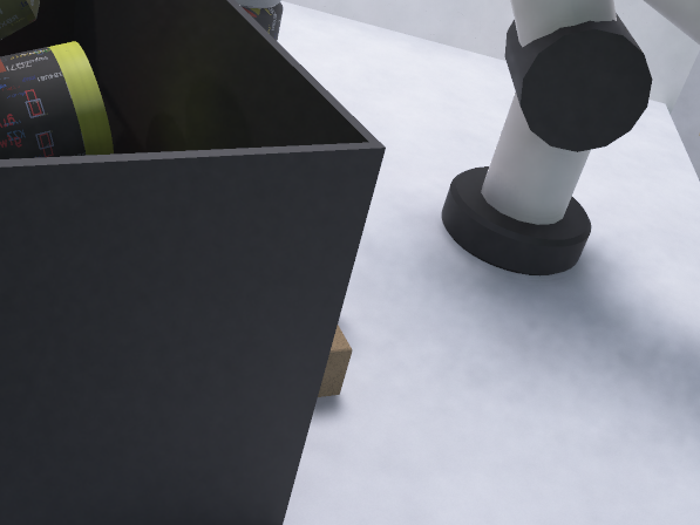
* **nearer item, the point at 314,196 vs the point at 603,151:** The point at 314,196
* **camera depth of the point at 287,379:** 39.2 cm
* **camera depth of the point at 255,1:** 70.9 cm
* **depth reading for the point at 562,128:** 65.7 cm
